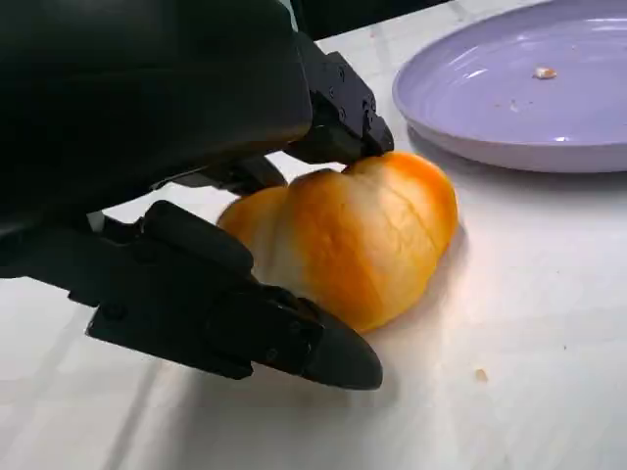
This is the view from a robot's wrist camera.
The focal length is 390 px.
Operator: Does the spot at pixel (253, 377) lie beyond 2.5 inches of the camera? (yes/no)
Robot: Yes.
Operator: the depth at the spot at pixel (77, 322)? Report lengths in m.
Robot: I'd estimate 0.197 meters.
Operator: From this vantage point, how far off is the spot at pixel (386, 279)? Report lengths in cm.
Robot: Maybe 12.0 centimeters.
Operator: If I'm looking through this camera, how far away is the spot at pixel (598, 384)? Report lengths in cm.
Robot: Somewhere near 10.8 centimeters.
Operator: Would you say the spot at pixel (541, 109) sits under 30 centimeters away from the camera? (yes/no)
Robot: Yes.
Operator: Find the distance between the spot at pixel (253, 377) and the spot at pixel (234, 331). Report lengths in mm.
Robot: Straight line: 65 millimeters.
